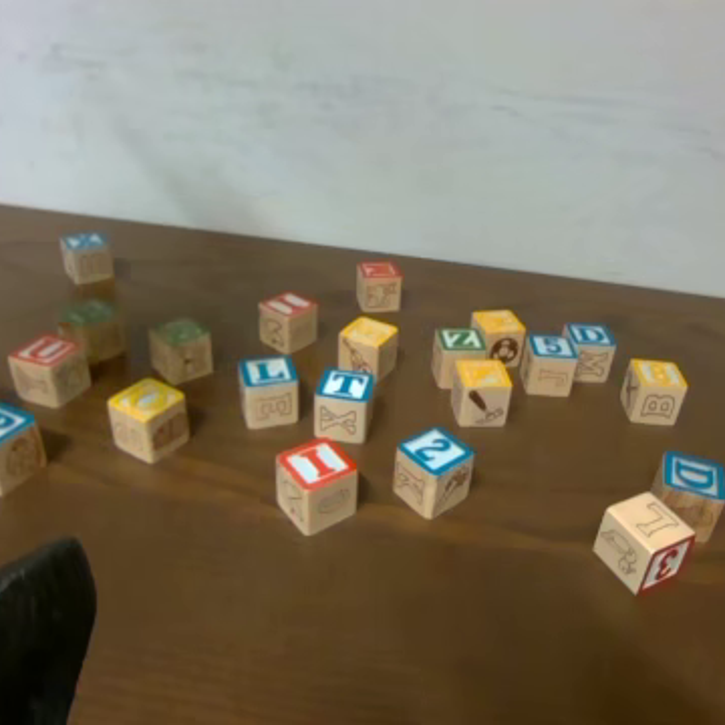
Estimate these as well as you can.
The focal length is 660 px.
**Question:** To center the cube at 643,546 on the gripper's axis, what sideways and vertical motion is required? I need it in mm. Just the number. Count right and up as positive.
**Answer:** (102, -127)

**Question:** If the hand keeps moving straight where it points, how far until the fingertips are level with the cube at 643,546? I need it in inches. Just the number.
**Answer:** 6.4

